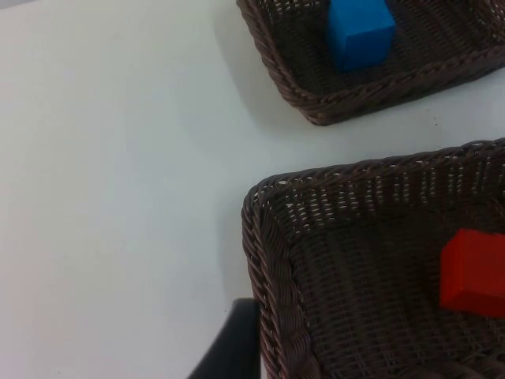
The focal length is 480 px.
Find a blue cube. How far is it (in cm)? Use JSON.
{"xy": [360, 24], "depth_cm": 45.9}
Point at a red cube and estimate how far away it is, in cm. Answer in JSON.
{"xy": [472, 258], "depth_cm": 35.9}
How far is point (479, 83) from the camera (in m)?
0.51
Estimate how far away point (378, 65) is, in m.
0.50
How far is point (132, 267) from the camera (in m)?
0.43
